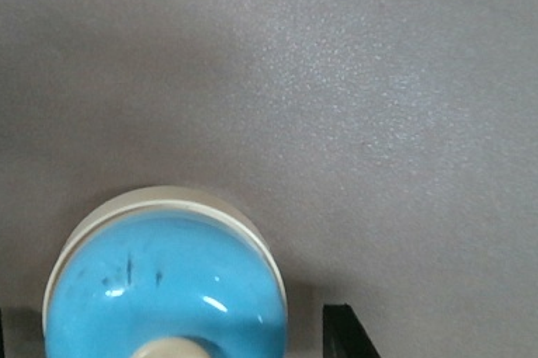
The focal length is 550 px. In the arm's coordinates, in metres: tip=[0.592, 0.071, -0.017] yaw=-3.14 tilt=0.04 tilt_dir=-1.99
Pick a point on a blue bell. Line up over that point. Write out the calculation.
Blue bell: at (165, 308)
Spot straight below the gripper: (162, 316)
Gap right in the picture ≈ 0.003 m
Gap up in the picture ≈ 0.023 m
Picture right, in the arm's axes = (cos(yaw), sin(yaw)) = (cos(-3.14), sin(-3.14)) = (-1.000, -0.002)
Picture up, in the arm's axes = (-sin(yaw), cos(yaw)) = (0.002, -1.000)
Move = gap right × picture right + gap up × picture up = 0.003 × (-1.000, -0.002) + 0.023 × (0.002, -1.000) = (-0.003, -0.023) m
Target = tip + move = (0.592, 0.071) + (-0.003, -0.023) = (0.589, 0.048) m
Length of the move = √((-0.003)² + (-0.023)²) = 0.023 m
Lined up to begin with (within 0.02 m)? 0.023 ≥ 0.02, so no
